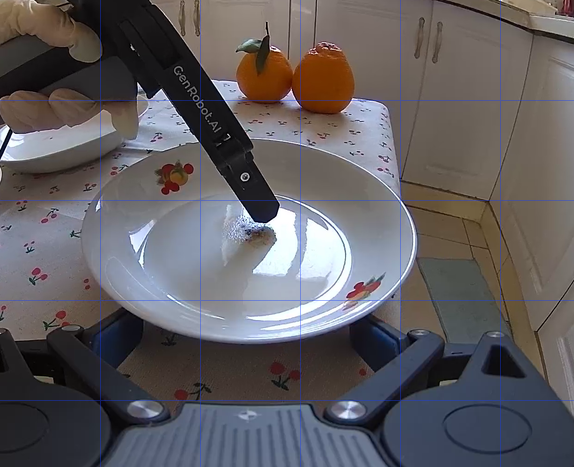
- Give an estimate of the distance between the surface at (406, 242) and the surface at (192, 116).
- 11.2 centimeters.
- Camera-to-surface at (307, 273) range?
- 16.7 centimeters.
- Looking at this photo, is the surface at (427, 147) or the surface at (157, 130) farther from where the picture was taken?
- The surface at (427, 147).
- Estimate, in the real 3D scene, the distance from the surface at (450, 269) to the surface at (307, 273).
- 101.4 centimeters.
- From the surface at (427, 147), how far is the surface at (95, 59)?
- 119.9 centimeters.
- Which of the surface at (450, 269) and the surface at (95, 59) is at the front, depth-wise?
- The surface at (95, 59).
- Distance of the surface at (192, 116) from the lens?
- 14.5 centimeters.
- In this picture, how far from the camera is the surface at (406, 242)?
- 15.1 centimeters.
